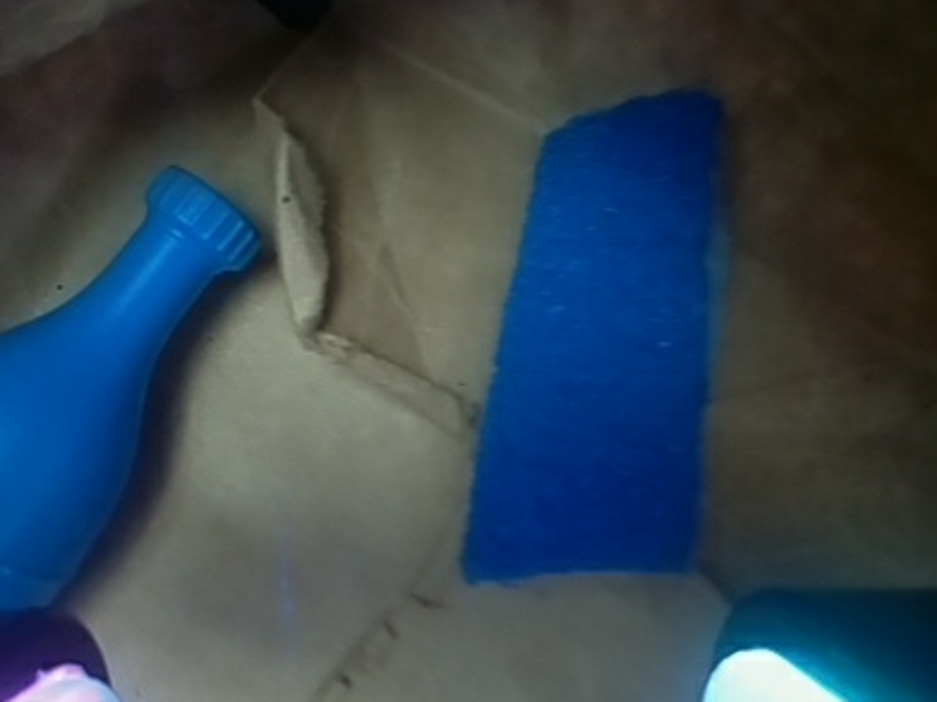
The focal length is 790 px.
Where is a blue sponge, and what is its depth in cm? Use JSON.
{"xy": [588, 470], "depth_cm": 9.8}
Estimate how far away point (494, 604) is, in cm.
12.3
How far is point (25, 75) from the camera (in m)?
0.11
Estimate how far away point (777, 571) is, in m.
0.12
